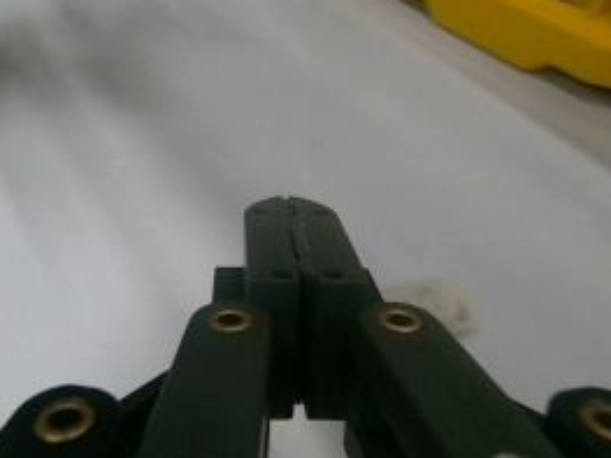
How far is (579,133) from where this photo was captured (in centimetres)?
20.0

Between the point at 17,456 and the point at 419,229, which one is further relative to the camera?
the point at 419,229

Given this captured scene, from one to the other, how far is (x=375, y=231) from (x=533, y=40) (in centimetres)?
10.9

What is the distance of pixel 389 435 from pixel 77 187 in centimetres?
14.4

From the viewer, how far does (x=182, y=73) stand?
0.705 ft

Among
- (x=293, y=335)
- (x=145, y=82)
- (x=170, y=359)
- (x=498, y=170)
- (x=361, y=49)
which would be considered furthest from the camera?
(x=361, y=49)

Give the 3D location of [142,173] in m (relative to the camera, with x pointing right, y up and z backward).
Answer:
(-0.059, 0.020, -0.176)

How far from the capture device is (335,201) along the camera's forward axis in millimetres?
173

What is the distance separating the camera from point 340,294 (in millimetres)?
77

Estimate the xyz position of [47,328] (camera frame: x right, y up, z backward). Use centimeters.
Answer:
(-7.3, -2.9, -13.6)

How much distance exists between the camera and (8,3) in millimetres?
246

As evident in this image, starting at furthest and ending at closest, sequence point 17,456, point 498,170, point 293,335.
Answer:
1. point 498,170
2. point 293,335
3. point 17,456

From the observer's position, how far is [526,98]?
212 millimetres

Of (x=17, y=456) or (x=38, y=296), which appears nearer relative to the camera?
(x=17, y=456)

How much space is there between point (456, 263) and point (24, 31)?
0.223m

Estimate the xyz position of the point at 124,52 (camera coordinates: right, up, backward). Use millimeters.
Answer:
(-83, 81, -223)

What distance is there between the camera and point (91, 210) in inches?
6.46

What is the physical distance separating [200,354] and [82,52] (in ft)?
0.679

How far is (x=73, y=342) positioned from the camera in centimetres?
13.4

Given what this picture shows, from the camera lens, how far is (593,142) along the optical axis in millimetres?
197

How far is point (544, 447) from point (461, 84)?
187 mm

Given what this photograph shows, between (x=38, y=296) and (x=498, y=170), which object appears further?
(x=498, y=170)

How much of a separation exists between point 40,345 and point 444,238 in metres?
0.125
